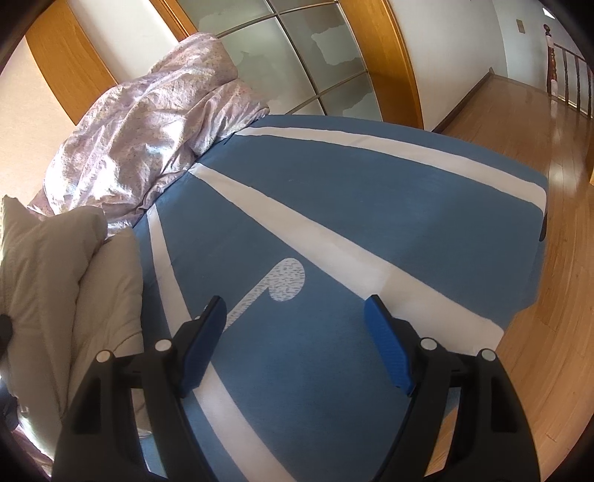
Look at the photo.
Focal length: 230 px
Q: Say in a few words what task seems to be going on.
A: Making or tidying a bed
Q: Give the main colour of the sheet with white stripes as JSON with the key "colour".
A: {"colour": "blue"}
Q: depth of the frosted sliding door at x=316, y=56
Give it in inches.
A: 33.9 in.
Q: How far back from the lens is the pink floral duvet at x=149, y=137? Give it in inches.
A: 14.6 in.
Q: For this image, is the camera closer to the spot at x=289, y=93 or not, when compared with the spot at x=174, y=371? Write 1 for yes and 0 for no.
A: 0
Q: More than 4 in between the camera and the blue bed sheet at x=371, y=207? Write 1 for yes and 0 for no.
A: 1
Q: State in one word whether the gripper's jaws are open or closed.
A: Open
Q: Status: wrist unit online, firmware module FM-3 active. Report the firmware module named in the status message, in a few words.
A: Module FM-3
